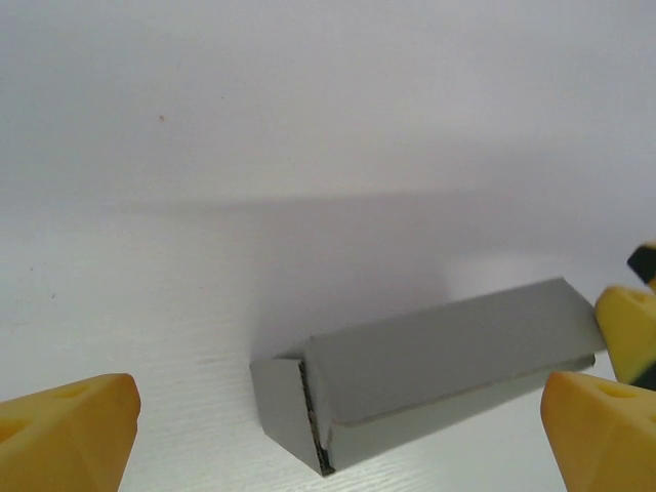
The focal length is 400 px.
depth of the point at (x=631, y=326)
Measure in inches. It's about 5.8 inches away.
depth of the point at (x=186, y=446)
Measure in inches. It's about 8.5 inches away.
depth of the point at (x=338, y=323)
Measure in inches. It's about 10.2 inches away.
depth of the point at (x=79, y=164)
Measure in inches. It's about 8.5 inches away.
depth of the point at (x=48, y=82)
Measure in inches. It's about 8.5 inches away.
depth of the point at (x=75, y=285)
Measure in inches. It's about 8.1 inches away.
